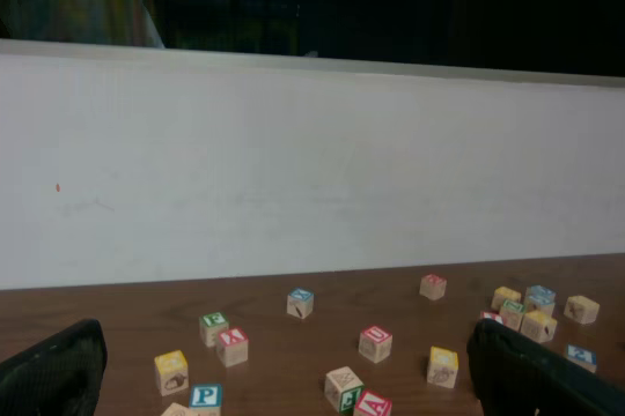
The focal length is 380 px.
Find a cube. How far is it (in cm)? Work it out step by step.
Pixel: (171, 365)
Opposite edges: (166, 353), (176, 391)
Size in pixels = sqrt((176 - 166)^2 + (391 - 353)^2) = 39 px
Physical size: about 4.2 cm
Depth = focal length * physical size / size in pixels = 380 * 4.2 / 39 = 40.9 cm
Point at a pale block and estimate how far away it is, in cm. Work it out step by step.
Pixel: (233, 341)
Opposite edges: (227, 331), (238, 363)
Size in pixels = sqrt((238 - 227)^2 + (363 - 331)^2) = 34 px
Physical size: about 4.0 cm
Depth = focal length * physical size / size in pixels = 380 * 4.0 / 34 = 44.7 cm
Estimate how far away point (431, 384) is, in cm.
44.1
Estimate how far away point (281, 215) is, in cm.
66.1
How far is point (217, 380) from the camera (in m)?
0.432
